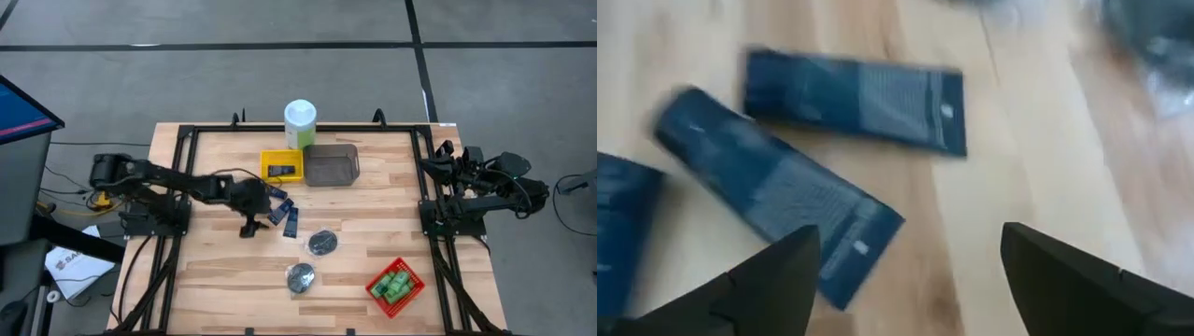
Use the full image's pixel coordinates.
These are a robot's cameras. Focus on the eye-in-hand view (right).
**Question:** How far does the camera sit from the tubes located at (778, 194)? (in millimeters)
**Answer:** 157

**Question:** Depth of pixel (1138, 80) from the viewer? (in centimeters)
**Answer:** 22.3

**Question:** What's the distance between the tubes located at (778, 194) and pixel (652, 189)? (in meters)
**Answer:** 0.051

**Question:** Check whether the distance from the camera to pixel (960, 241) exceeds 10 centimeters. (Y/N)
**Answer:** Y

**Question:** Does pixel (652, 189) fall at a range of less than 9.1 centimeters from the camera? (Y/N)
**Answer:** N

